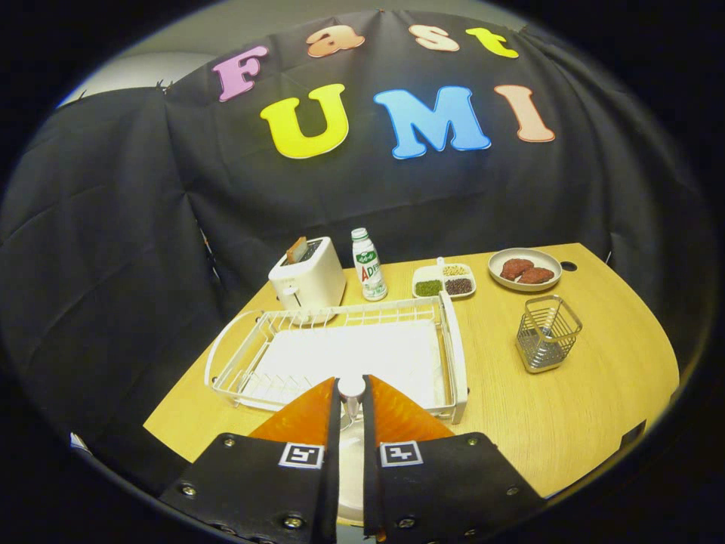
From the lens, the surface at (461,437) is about 6 cm away.
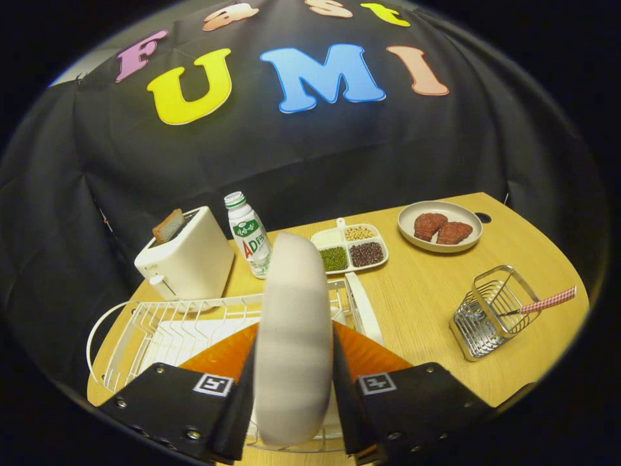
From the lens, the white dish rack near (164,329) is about 29 cm away.
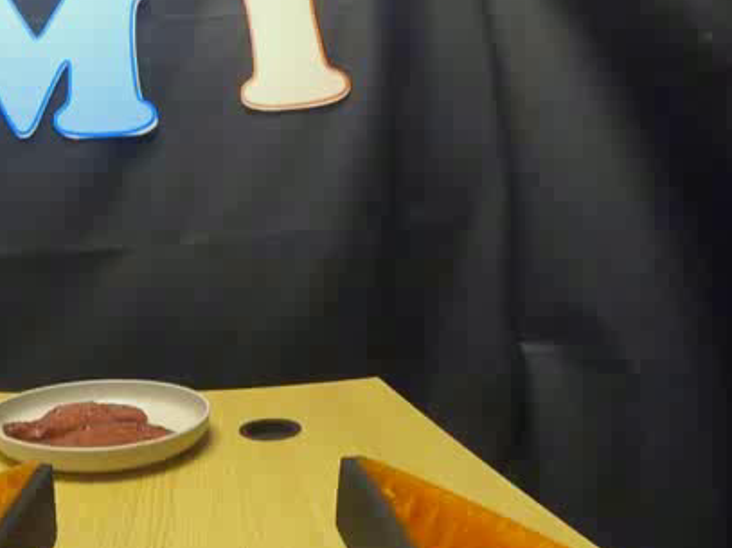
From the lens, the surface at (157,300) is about 73 cm away.
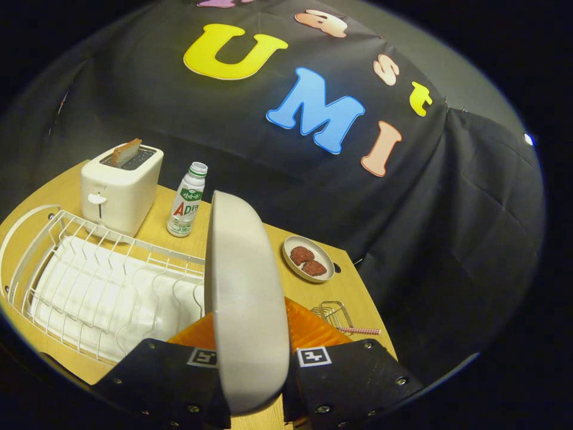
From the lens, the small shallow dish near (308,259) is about 56 cm away.
